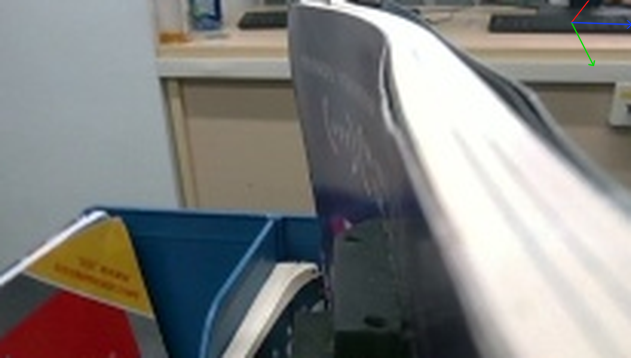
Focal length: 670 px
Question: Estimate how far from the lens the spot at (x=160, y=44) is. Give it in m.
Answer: about 1.46 m

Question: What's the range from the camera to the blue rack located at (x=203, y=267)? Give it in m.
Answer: about 0.29 m

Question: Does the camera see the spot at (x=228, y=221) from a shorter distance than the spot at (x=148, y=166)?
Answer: yes

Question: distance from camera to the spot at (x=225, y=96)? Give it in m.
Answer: about 1.46 m

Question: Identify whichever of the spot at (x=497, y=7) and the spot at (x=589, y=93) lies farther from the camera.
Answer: the spot at (x=497, y=7)

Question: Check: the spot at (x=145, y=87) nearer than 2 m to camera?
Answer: yes

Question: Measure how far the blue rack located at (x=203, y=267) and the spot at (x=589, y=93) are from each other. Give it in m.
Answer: about 1.18 m

